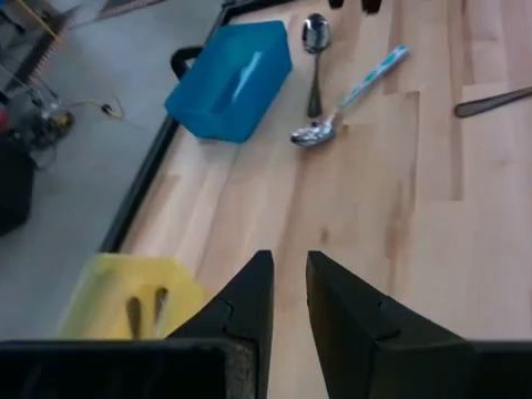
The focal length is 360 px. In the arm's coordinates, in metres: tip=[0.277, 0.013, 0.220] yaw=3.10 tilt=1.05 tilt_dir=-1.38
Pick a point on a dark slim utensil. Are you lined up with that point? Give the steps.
Dark slim utensil: at (469, 109)
Where the gripper would land, going straight down: (377, 394)
Offset right in the image: about 0.150 m
Offset up in the image: about 0.263 m
Image right, in the arm's axes = (cos(yaw), sin(yaw)) = (cos(3.10), sin(3.10)) = (-0.999, 0.042)
Image up, in the arm's axes = (-sin(yaw), cos(yaw)) = (-0.042, -0.999)
Move = offset right * image right + offset up * image up = 0.150 * (-0.999, 0.042) + 0.263 * (-0.042, -0.999) = (-0.161, -0.256) m
New position = tip + move = (0.277, 0.013) + (-0.161, -0.256) = (0.116, -0.243) m
Distance to move = sqrt((-0.161)^2 + (-0.256)^2) = 0.302 m
Lined up (within 0.02 m)? 0.302 >= 0.02, so no
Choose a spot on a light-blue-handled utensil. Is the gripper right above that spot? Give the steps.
Light-blue-handled utensil: at (314, 134)
Where the gripper would land, going straight down: (377, 394)
Offset right in the image: about -0.018 m
Offset up in the image: about 0.279 m
Image right, in the arm's axes = (cos(yaw), sin(yaw)) = (cos(3.10), sin(3.10)) = (-0.999, 0.042)
Image up, in the arm's axes = (-sin(yaw), cos(yaw)) = (-0.042, -0.999)
Move = offset right * image right + offset up * image up = -0.018 * (-0.999, 0.042) + 0.279 * (-0.042, -0.999) = (0.006, -0.279) m
New position = tip + move = (0.277, 0.013) + (0.006, -0.279) = (0.283, -0.266) m
Distance to move = sqrt(0.006^2 + (-0.279)^2) = 0.279 m
Lined up (within 0.02 m)? 0.279 >= 0.02, so no
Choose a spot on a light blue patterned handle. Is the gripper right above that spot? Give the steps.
Light blue patterned handle: at (400, 53)
Where the gripper would land, going straight down: (377, 394)
Offset right in the image: about 0.106 m
Offset up in the image: about 0.378 m
Image right, in the arm's axes = (cos(yaw), sin(yaw)) = (cos(3.10), sin(3.10)) = (-0.999, 0.042)
Image up, in the arm's axes = (-sin(yaw), cos(yaw)) = (-0.042, -0.999)
Move = offset right * image right + offset up * image up = 0.106 * (-0.999, 0.042) + 0.378 * (-0.042, -0.999) = (-0.122, -0.373) m
New position = tip + move = (0.277, 0.013) + (-0.122, -0.373) = (0.155, -0.360) m
Distance to move = sqrt((-0.122)^2 + (-0.373)^2) = 0.392 m
Lined up (within 0.02 m)? 0.392 >= 0.02, so no
